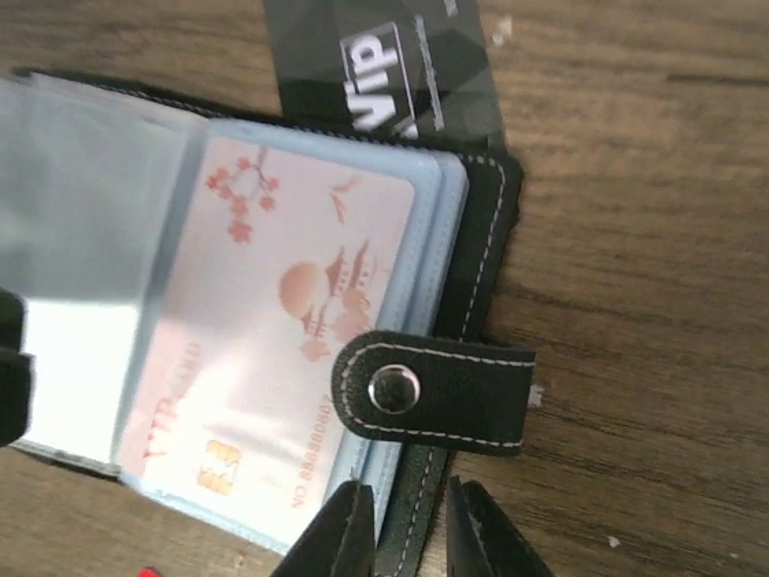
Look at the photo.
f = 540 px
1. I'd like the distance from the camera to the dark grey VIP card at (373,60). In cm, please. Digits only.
13.4
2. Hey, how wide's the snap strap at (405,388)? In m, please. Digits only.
0.021
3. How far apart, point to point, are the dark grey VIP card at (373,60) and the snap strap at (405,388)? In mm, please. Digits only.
85
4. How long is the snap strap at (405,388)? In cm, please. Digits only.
3.8
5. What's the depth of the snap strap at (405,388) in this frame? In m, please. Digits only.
0.102
